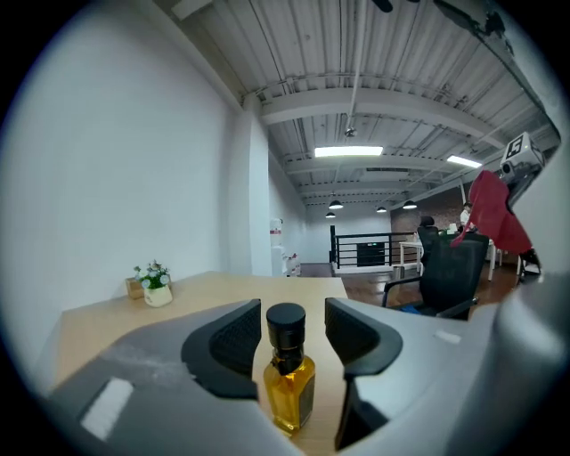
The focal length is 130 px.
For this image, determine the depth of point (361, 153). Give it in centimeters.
Around 190.5 centimeters
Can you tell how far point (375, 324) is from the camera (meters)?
Around 0.062 meters
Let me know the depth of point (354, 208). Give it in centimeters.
Around 416.4 centimeters
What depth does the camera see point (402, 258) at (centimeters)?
Around 241.8 centimeters
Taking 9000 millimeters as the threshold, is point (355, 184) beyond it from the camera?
No
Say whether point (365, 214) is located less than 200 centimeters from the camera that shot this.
No
